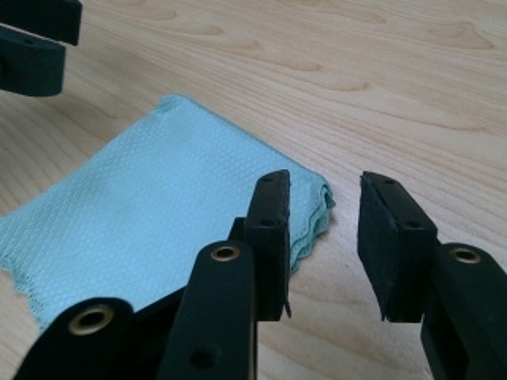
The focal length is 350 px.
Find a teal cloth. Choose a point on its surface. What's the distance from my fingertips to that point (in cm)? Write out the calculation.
Where the fingertips would meet: pixel (324, 209), depth ≈ 11.2 cm
Teal cloth: pixel (105, 239), depth ≈ 16.3 cm
Forward = object depth - fingertip depth = 16.3 - 11.2 = 5.1 cm
Right of the fingertips ≈ -10.0 cm
Down from the fingertips ≈ 1.7 cm
Total distance = sqrt(forward^2 + right^2 + down^2) = sqrt(5.1^2 + (-10.0)^2 + 1.7^2) = 11.4 cm
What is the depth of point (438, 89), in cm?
18.7
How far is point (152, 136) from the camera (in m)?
0.194
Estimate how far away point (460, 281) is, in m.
0.059
